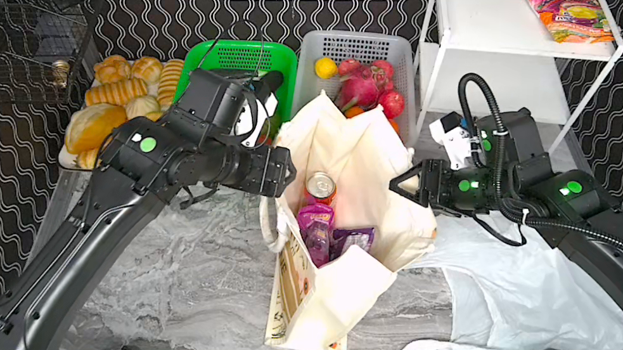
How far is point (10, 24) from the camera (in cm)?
90.4
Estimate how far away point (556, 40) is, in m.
0.790
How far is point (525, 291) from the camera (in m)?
0.877
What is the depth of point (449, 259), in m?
0.884
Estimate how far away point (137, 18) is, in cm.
114.8
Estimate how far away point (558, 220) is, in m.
0.509
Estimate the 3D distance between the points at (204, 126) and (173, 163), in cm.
6.3
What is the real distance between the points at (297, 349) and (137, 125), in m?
0.537
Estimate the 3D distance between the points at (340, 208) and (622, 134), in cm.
60.3
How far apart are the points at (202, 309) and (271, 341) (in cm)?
14.0
